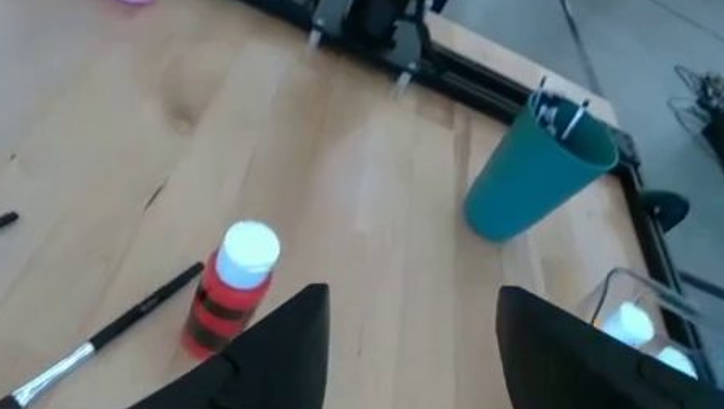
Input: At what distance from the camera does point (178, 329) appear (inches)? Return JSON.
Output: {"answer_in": 12.4}
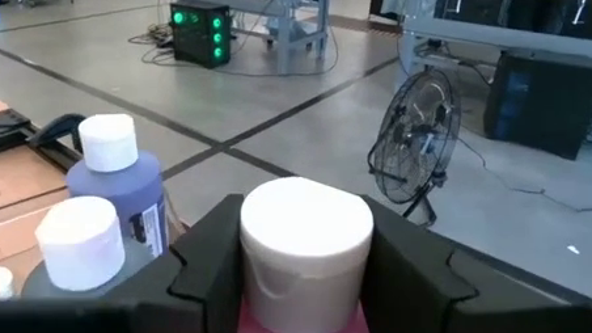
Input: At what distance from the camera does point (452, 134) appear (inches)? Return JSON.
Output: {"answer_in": 62.8}
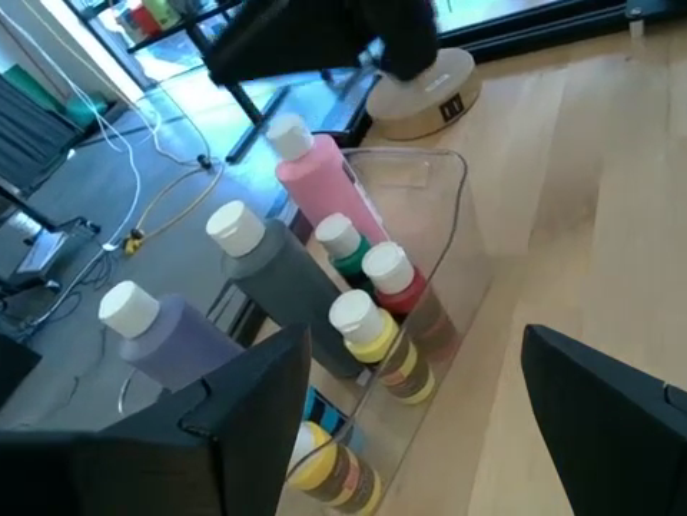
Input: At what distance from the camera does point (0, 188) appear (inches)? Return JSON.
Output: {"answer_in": 118.2}
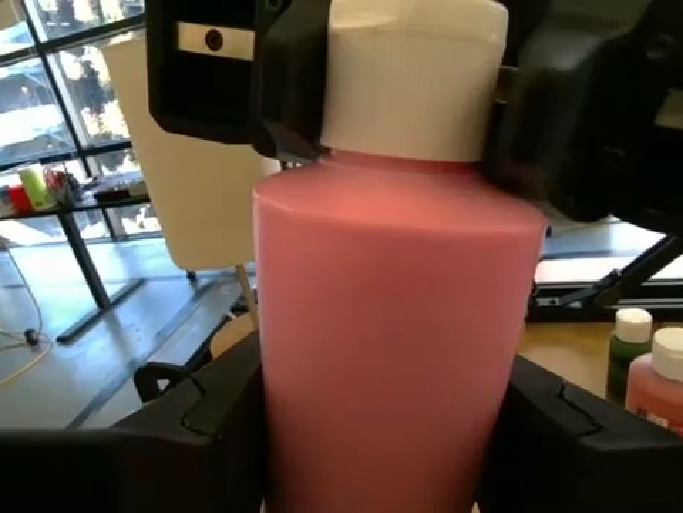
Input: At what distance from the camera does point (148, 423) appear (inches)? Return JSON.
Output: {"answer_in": 2.3}
